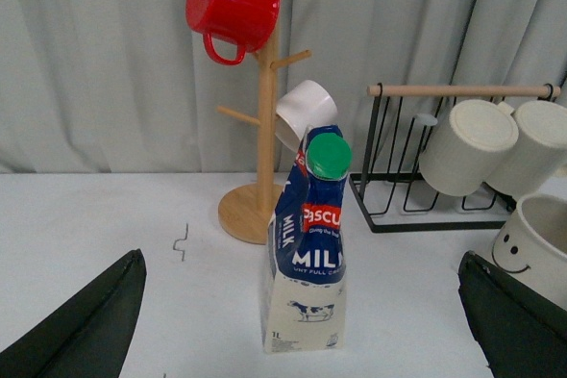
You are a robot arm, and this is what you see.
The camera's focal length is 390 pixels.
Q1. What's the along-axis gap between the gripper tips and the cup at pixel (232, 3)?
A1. 29.8 centimetres

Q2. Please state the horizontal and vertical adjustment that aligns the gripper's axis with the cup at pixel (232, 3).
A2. left: 3.4 centimetres / up: 3.0 centimetres

